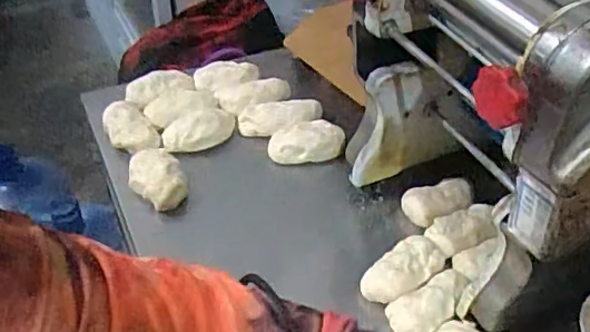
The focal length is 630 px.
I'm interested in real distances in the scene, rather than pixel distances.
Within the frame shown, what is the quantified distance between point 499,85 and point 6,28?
2191 millimetres

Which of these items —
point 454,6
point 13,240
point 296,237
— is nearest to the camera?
point 13,240

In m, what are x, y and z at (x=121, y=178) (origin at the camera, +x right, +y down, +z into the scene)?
(-0.238, 0.018, 0.866)

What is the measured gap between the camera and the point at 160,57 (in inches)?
55.74

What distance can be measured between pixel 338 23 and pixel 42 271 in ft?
2.375

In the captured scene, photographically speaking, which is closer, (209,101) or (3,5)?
(209,101)

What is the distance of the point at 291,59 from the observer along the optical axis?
3.082 ft

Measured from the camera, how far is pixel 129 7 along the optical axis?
2122 millimetres

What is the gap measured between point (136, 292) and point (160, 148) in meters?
0.569

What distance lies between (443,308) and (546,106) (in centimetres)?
28.9

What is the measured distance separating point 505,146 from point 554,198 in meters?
0.054

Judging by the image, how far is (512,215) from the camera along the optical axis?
1.710ft

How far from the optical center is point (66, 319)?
8.96 inches

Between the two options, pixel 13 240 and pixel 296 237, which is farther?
pixel 296 237

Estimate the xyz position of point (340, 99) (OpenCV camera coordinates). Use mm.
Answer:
(68, -99, 944)

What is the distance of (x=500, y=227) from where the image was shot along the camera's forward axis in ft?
1.817

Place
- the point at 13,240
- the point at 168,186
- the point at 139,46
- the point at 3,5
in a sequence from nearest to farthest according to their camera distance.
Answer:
the point at 13,240
the point at 168,186
the point at 139,46
the point at 3,5

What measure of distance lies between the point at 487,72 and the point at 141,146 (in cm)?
50.1

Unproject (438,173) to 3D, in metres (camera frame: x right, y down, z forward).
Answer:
(0.187, 0.009, 0.821)

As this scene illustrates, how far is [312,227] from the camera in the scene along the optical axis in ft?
2.690

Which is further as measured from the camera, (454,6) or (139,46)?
(139,46)

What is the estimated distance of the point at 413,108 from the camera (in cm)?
73.8

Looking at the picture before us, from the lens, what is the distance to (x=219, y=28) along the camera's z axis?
1.456m
